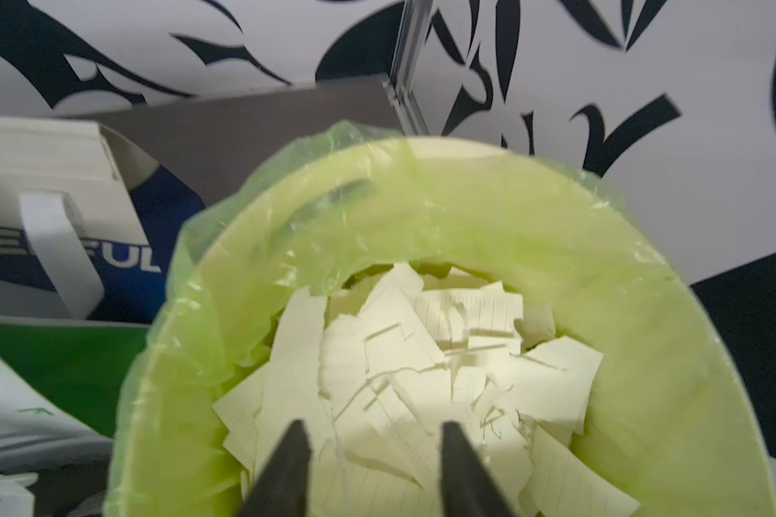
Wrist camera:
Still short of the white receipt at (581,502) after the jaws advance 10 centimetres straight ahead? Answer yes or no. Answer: no
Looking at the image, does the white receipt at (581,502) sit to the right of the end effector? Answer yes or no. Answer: yes
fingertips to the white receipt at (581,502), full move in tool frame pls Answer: right by 11.4 centimetres, down by 14.1 centimetres, forward by 6.4 centimetres
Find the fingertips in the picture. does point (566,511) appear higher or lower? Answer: lower
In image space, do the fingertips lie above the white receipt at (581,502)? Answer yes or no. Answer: yes
